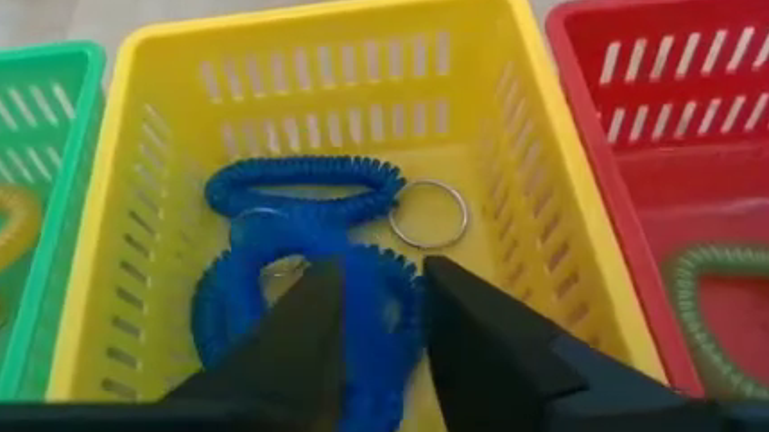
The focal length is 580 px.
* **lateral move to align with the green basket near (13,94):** 10.5 centimeters left
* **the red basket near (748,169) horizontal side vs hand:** right
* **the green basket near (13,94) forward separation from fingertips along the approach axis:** 7.8 centimeters
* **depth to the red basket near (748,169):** 17.7 centimeters
